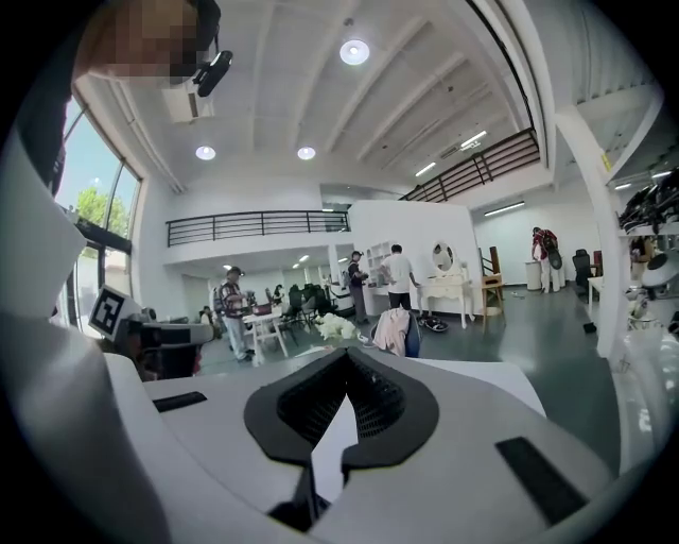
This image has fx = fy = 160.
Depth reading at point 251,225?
About 4.38 metres.

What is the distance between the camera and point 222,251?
Estimated at 3.95 metres.

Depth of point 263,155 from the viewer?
4.69 metres from the camera.

